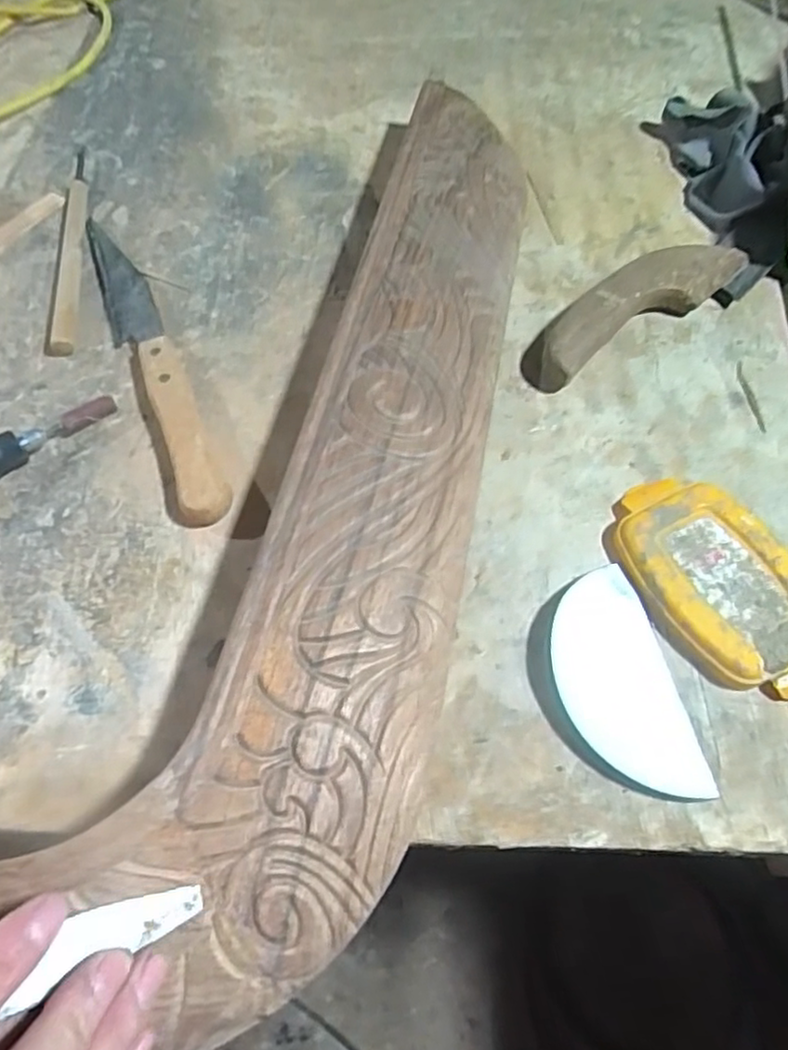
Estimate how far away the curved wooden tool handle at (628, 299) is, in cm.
42.9
